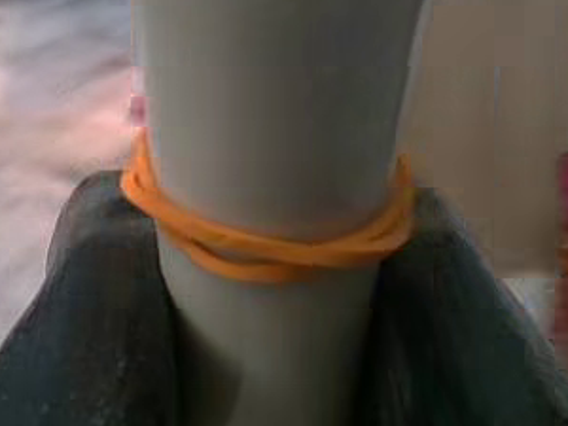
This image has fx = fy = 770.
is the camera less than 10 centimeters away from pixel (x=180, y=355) Yes.
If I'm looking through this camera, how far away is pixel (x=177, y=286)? 6.9 centimeters.
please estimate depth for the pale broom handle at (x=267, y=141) 5.8 centimeters.
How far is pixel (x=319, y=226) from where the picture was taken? 6.3 centimeters.
